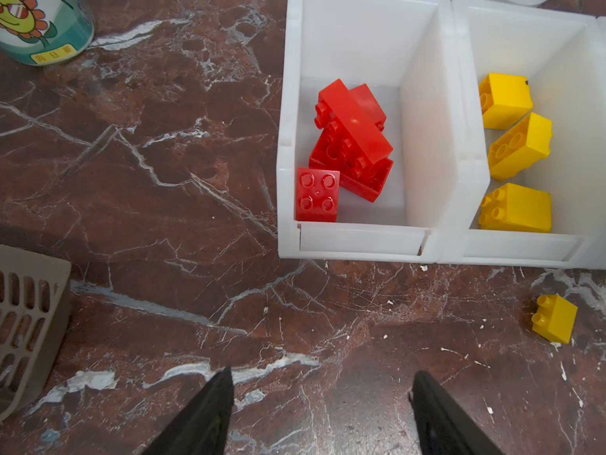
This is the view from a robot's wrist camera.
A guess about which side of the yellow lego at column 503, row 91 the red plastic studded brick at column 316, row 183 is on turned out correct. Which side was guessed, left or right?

left

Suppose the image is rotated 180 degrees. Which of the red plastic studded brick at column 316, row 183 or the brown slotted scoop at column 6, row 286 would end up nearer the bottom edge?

the red plastic studded brick

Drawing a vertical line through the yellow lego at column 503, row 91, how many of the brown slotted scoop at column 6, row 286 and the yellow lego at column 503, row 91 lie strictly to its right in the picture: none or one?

none

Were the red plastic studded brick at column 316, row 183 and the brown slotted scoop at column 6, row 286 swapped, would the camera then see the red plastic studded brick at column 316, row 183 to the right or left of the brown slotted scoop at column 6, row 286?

left

